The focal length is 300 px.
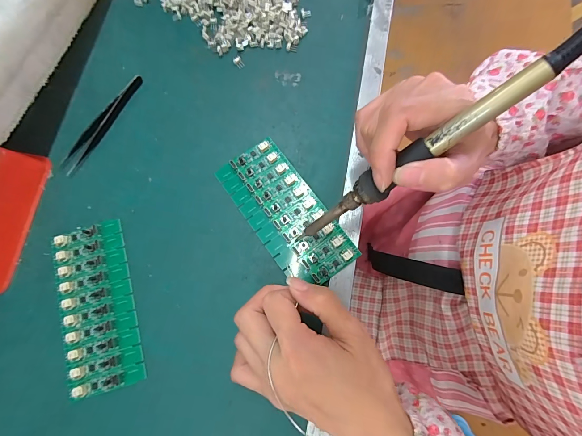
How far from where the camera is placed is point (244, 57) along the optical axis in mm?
306

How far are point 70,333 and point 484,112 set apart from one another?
13.29 inches

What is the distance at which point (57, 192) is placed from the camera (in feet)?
0.912

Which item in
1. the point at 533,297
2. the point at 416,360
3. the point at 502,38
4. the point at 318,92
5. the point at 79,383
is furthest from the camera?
the point at 502,38

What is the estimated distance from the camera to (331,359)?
17.9 centimetres

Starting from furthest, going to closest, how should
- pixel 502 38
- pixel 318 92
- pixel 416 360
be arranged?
pixel 502 38
pixel 416 360
pixel 318 92

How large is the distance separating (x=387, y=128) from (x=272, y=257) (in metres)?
0.142

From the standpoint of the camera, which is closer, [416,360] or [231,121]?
[231,121]

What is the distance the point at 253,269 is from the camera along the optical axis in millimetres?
260

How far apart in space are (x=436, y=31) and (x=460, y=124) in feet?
4.796

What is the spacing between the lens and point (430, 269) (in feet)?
1.024

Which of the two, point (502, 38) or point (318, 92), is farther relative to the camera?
point (502, 38)

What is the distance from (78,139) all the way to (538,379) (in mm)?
419

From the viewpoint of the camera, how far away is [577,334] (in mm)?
168

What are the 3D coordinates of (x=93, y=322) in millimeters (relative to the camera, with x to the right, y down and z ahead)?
(-167, 89, 251)

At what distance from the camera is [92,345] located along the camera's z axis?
0.810 ft

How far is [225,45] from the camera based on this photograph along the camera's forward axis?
0.308 meters

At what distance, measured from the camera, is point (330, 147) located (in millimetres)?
283

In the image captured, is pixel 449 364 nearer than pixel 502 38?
Yes

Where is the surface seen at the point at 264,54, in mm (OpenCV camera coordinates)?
(-27, -169, 307)

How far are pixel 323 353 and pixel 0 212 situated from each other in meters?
0.291

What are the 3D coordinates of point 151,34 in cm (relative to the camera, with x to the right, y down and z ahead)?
(-14.8, -19.5, 31.6)

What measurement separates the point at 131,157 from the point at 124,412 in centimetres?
21.8
